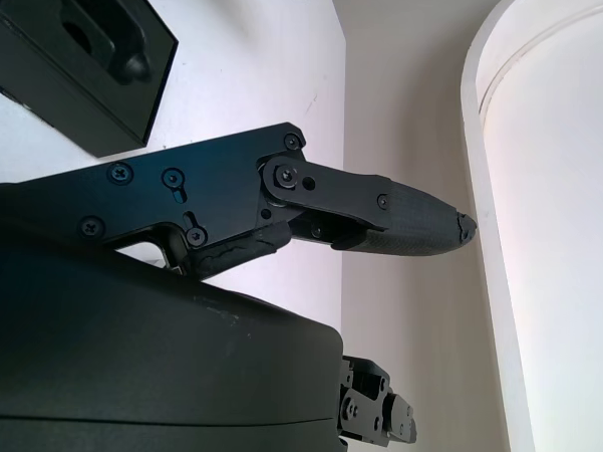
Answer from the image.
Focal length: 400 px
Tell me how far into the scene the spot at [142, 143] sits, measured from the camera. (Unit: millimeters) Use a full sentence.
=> The spot at [142, 143] lies at roughly 222 mm from the camera.
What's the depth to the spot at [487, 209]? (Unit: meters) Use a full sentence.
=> The depth of the spot at [487, 209] is 0.739 m.
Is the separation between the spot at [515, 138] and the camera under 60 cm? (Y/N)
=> N.
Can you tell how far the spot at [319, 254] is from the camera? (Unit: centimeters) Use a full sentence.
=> The estimated depth of the spot at [319, 254] from the camera is 67.3 cm.
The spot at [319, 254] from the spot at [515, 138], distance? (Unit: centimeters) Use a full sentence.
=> The straight-line distance between the spot at [319, 254] and the spot at [515, 138] is 61.2 cm.
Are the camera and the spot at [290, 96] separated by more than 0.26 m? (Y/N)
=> Y.
